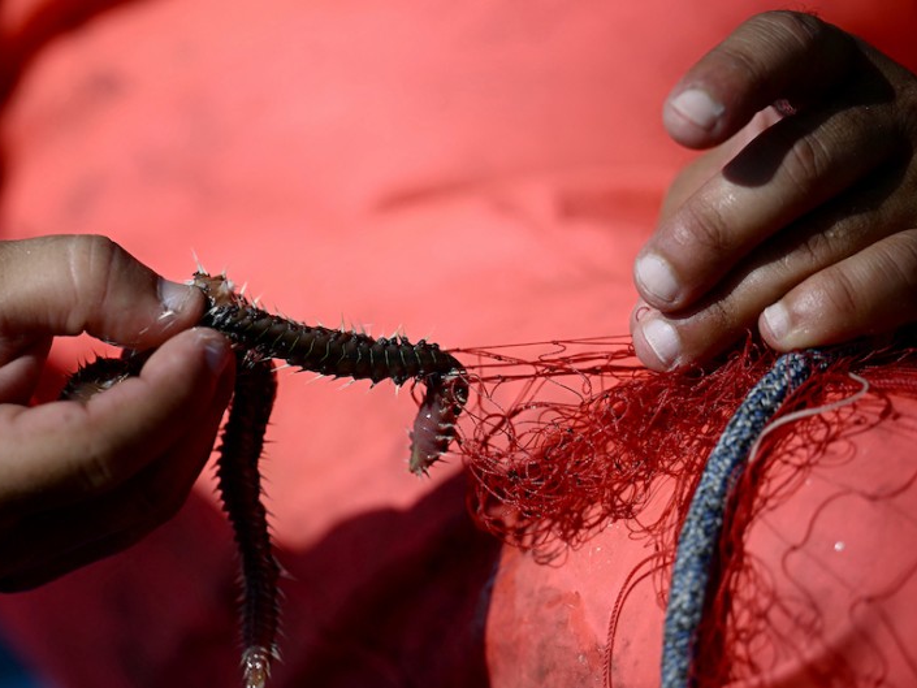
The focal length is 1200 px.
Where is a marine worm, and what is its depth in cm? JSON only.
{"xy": [349, 360], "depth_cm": 34.4}
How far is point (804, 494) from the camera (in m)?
0.282
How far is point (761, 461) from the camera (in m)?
0.298
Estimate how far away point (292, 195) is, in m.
0.441
